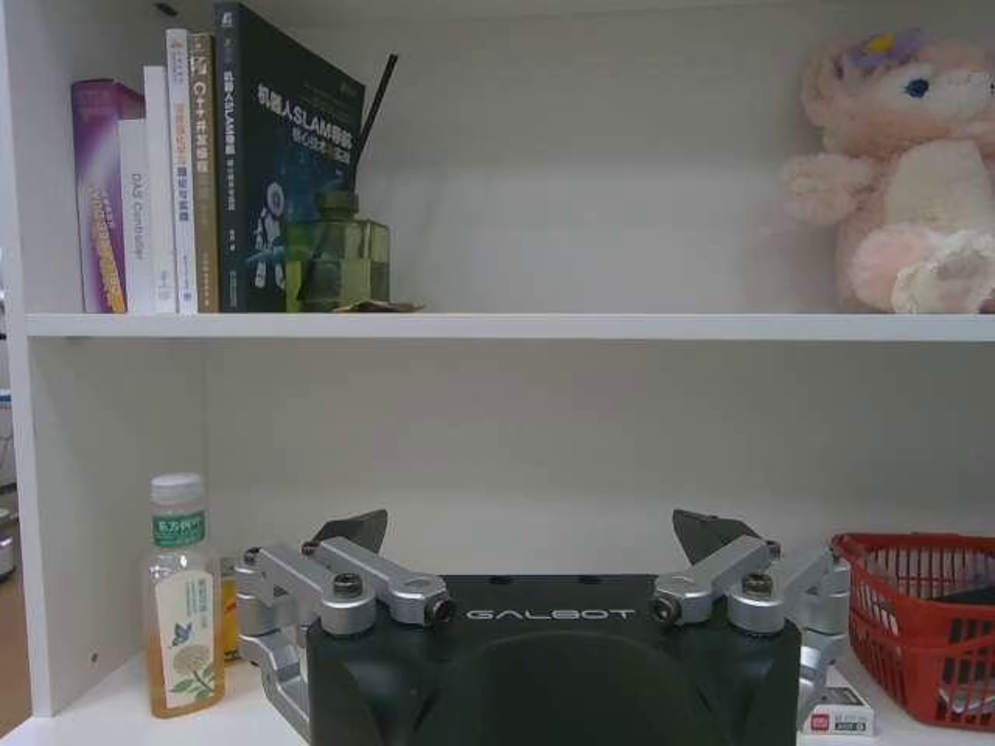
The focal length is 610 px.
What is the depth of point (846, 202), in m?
0.54
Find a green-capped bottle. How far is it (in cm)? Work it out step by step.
Position in the image: (184, 616)
Edge pixels: (176, 473), (187, 712)
Span in pixels = √((187 - 176)² + (712 - 473)²) = 239 px
True span ≈ 20.9 cm
Depth = focal length × true span / span in pixels = 610 × 20.9 / 239 = 53.3 cm
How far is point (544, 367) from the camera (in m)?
0.69
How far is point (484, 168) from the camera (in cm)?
67.4
